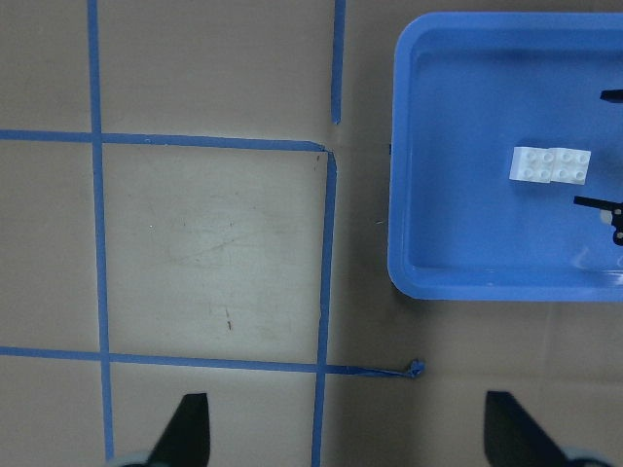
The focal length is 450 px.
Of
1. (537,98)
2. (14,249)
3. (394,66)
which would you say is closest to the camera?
(394,66)

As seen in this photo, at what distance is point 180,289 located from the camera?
1.599ft

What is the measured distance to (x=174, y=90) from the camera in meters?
0.45

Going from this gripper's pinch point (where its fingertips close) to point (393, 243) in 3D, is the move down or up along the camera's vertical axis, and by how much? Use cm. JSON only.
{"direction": "up", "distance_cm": 4.9}

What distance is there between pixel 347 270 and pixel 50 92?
353 millimetres

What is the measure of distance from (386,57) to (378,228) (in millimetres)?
168

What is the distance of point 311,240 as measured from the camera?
1.551 feet

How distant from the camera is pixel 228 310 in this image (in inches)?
19.28

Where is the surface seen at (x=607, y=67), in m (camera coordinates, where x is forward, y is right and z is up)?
(0.429, 0.281, 0.161)

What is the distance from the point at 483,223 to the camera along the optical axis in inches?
18.17

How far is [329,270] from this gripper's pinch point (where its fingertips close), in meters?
0.32

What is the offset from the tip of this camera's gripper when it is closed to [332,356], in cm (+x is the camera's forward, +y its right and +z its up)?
(33.5, 0.8, -7.6)

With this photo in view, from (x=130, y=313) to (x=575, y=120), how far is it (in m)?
0.50

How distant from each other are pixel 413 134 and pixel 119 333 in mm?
380

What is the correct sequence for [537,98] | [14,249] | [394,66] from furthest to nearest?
[14,249]
[537,98]
[394,66]

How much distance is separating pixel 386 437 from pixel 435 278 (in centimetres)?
19.6

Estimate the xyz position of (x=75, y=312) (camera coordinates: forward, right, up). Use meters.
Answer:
(0.496, -0.262, -0.085)

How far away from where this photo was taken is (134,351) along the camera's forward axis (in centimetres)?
50.2

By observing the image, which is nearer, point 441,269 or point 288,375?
point 441,269

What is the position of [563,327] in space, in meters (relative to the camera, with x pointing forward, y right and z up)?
(0.480, 0.265, -0.098)

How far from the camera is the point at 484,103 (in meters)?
0.44

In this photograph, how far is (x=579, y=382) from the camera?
490mm

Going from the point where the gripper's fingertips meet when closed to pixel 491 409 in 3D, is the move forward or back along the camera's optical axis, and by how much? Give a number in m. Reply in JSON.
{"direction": "back", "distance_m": 0.021}

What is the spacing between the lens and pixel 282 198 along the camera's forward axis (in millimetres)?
466

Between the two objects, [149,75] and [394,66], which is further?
[149,75]

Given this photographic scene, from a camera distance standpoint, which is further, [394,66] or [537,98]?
[537,98]

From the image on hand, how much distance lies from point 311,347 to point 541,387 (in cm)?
25.6
